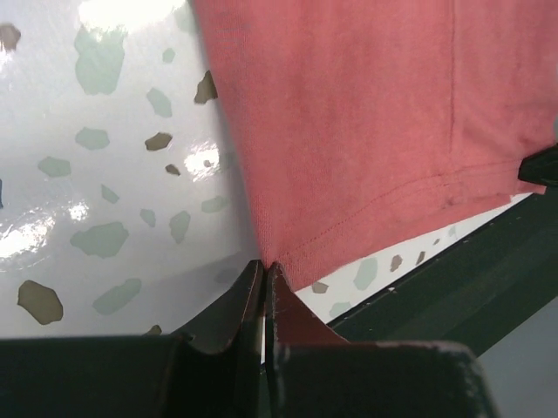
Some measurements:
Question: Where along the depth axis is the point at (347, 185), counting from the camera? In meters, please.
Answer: Approximately 0.170 m.

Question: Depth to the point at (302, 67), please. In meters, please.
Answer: Approximately 0.144 m.

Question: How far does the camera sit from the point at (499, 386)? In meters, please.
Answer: Approximately 0.305 m.

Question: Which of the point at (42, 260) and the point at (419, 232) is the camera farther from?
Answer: The point at (419, 232).

